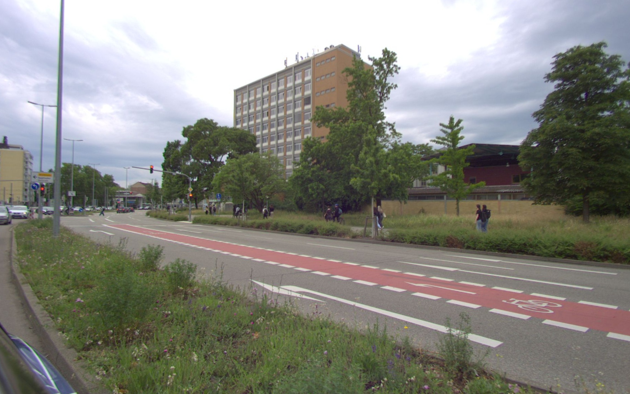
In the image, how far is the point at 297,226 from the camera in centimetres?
2211

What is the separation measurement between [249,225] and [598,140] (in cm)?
2276

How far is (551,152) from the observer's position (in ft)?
71.2

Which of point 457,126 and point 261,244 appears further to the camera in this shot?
point 457,126

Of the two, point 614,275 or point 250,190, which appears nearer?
point 614,275

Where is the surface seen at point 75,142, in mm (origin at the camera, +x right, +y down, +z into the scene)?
(-39650, -8815, 56348)

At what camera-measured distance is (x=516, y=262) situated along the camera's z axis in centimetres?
1095

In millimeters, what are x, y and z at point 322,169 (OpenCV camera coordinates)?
(693, -2591, 33472)

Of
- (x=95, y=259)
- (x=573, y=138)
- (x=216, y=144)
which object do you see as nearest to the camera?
(x=95, y=259)

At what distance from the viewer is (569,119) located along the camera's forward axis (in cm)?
2035

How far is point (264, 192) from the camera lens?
40.4m

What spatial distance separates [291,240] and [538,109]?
18.7 metres

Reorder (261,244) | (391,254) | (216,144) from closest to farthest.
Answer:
(391,254) < (261,244) < (216,144)

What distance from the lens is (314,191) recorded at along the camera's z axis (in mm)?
29530

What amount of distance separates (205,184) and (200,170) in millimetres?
3214

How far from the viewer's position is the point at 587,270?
9650mm

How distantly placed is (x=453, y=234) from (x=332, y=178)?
59.2 feet

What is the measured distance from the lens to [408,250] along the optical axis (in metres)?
14.1

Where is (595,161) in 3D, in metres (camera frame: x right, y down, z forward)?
(15.49, -1.89, 19.01)

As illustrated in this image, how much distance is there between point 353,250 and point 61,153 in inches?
470

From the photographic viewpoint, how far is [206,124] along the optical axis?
241 ft

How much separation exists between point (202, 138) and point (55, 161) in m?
60.7

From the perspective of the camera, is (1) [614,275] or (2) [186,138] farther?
(2) [186,138]
